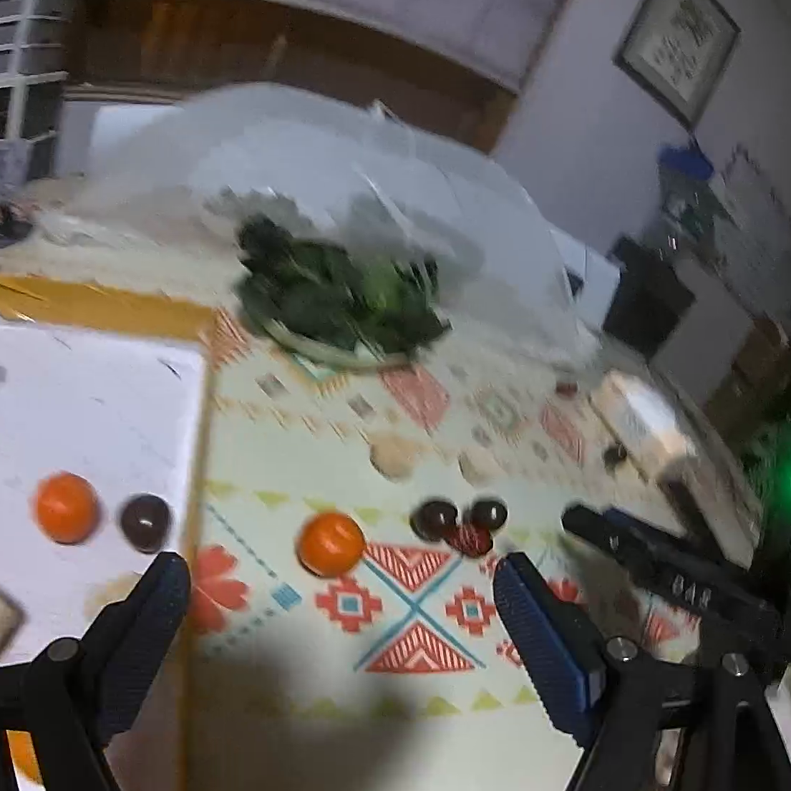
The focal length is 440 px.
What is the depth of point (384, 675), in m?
0.201
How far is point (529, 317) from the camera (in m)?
0.520
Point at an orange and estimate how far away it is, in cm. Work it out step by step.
Location: (329, 545)
Edge pixels: (306, 568), (353, 520)
Apparent size = √((353 - 306)² + (568 - 520)²) = 67 px
Actual size ≈ 3.5 cm
Depth = focal length · actual size / apparent size = 440 · 3.5 / 67 = 23.0 cm
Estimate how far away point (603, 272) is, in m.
0.981
